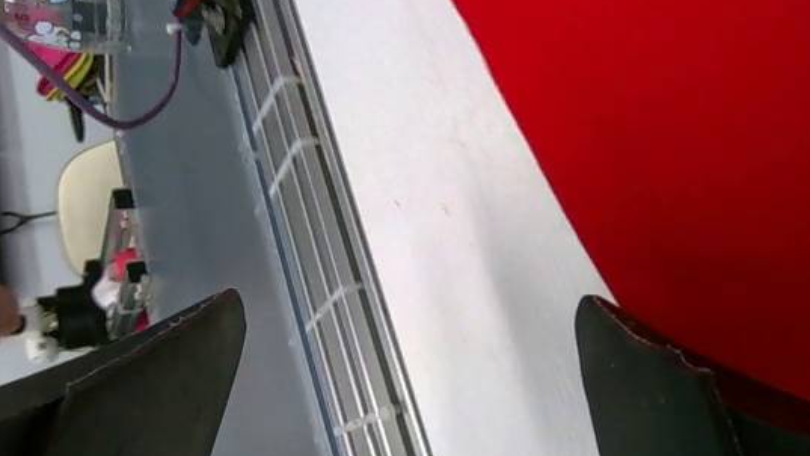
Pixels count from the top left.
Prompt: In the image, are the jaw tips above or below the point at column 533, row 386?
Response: The jaw tips appear above the point at column 533, row 386 in the image.

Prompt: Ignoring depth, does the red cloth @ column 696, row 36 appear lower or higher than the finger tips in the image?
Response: The red cloth @ column 696, row 36 is higher in the image.

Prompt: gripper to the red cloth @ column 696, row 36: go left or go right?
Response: Right!

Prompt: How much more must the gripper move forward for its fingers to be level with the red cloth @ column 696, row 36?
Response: About 6 cm, forward only.

